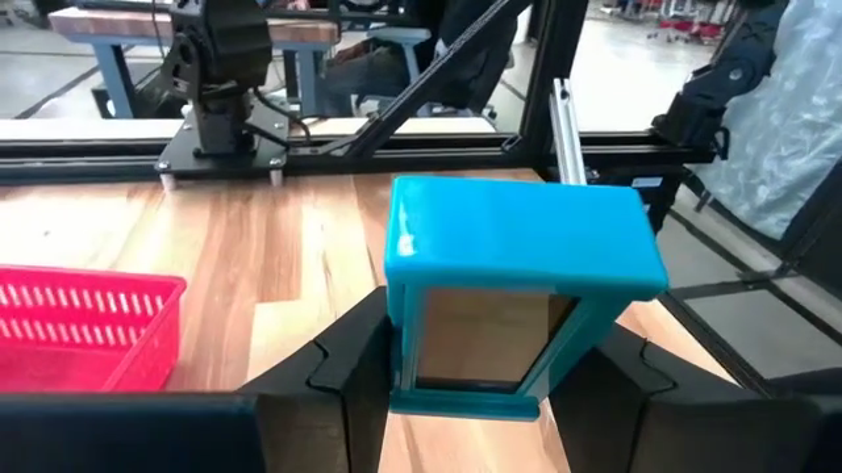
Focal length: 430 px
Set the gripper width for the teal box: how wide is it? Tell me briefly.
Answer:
Roughly 0.030m.
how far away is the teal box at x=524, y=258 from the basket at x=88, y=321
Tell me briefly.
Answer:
Looks like 0.298m.
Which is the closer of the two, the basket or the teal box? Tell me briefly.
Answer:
The teal box, by the look of it.
